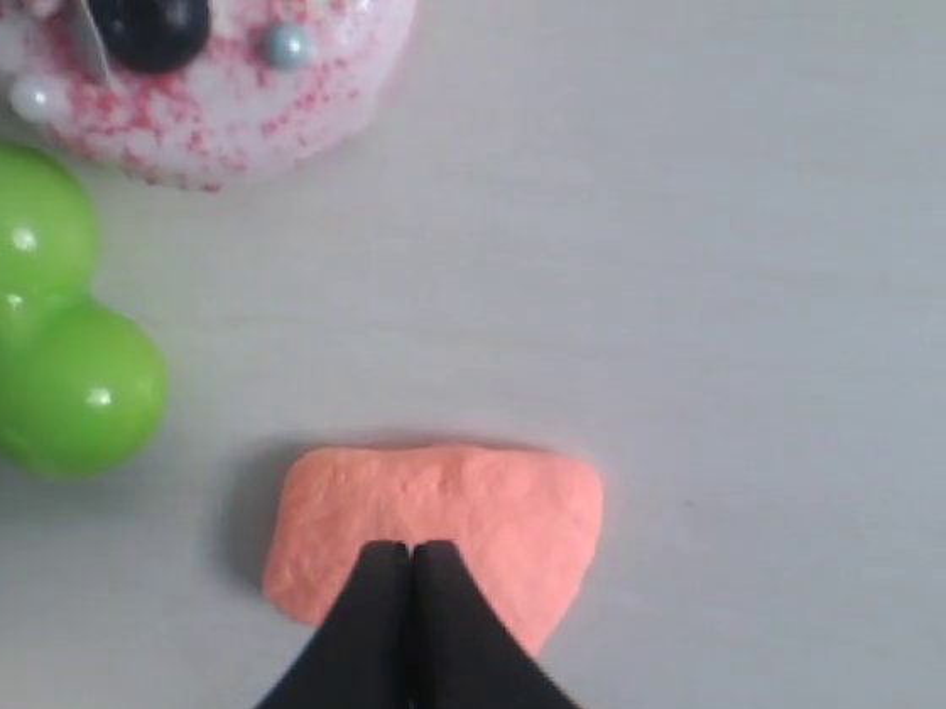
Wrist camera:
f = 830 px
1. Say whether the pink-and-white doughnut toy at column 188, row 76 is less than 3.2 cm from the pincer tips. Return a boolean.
False
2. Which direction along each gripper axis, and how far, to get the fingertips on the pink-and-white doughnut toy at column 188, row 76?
Left 2.9 cm, up 7.2 cm and forward 1.5 cm
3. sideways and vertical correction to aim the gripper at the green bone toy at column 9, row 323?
Left 6.4 cm and up 3.4 cm
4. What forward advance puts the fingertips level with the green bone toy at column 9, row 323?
Around 2.8 cm
